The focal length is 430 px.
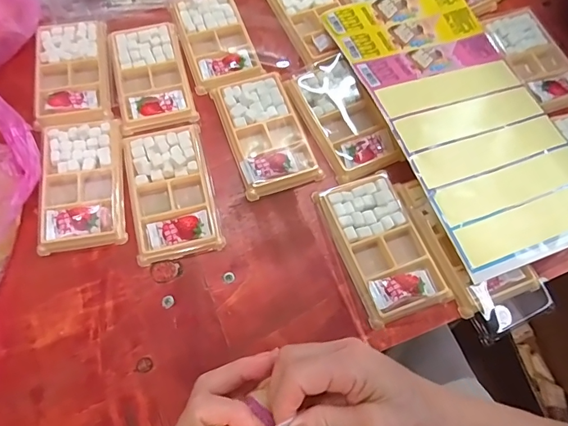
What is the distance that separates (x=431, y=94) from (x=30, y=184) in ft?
1.331

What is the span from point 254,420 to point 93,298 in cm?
19.5

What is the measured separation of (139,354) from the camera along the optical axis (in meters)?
0.360

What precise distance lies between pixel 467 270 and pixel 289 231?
161 millimetres

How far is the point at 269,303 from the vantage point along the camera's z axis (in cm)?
37.9

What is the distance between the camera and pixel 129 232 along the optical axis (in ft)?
1.307

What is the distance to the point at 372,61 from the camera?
461 mm

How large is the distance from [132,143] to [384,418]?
1.094 ft

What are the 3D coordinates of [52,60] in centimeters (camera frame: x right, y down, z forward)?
(-25.5, -16.8, 45.7)

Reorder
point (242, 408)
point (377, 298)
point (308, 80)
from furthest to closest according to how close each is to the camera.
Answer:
point (308, 80) > point (377, 298) > point (242, 408)

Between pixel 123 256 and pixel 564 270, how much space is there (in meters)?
0.411

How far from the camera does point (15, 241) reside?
1.264ft

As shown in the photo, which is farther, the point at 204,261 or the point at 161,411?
the point at 204,261

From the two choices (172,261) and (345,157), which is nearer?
(172,261)

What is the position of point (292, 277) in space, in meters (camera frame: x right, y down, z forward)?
(0.007, 0.060, 0.391)

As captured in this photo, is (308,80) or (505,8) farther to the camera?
(505,8)

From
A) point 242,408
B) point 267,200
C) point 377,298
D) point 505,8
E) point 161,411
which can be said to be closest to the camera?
point 242,408

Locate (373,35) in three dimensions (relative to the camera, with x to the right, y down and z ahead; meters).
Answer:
(0.100, -0.199, 0.482)

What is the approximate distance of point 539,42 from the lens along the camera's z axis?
1.665 ft

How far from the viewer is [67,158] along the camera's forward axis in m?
0.414

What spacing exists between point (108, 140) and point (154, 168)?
60mm

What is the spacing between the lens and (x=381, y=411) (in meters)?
0.250

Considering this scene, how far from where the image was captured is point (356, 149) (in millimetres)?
437
